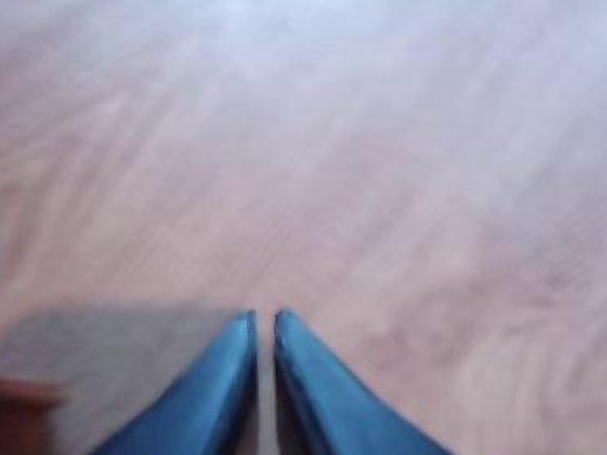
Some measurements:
Is point x=449, y=286 in excess of 20 centimeters from the lens? (Y/N) -> Y
Is point x=224, y=401 in excess of 19 centimeters from the lens? (Y/N) -> N
Is point x=35, y=235 in excess of 60 centimeters from the lens? (Y/N) -> N
Is point x=292, y=198 in excess of 20 centimeters from the lens? (Y/N) -> Y
Is point x=505, y=447 in excess of 60 centimeters from the lens? (Y/N) -> N
Is point x=364, y=97 in excess of 78 centimeters from the lens? (Y/N) -> N
Estimate how far from the lens point x=159, y=359 is. No need to be exact. -> about 25 centimeters
What's the as-the-crow-flies distance from point x=224, y=401 to point x=159, y=359? No need to be exact. -> about 16 centimeters
